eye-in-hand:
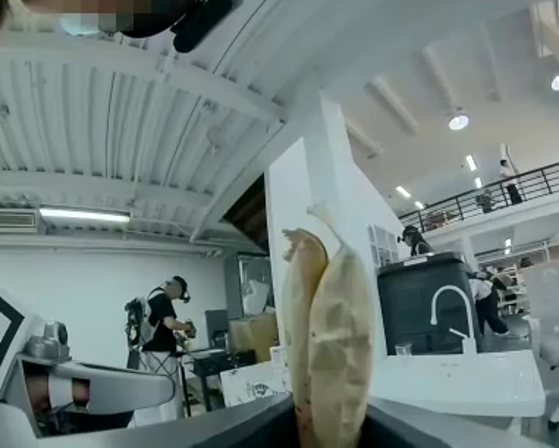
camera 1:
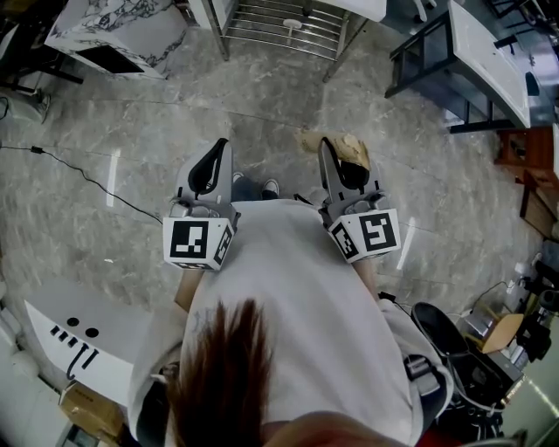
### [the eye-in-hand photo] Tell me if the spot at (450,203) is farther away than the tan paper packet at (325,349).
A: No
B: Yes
B

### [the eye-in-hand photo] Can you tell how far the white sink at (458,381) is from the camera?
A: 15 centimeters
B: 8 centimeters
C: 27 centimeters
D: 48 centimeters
D

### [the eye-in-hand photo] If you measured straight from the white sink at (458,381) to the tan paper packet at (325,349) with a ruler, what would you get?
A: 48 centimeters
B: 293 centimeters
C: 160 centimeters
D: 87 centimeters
D

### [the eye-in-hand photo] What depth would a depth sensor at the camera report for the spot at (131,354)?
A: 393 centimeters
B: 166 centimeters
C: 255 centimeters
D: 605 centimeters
B

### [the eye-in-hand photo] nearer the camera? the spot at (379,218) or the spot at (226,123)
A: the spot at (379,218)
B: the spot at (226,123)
B

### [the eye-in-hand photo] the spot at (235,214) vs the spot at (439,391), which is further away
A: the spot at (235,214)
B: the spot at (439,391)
A

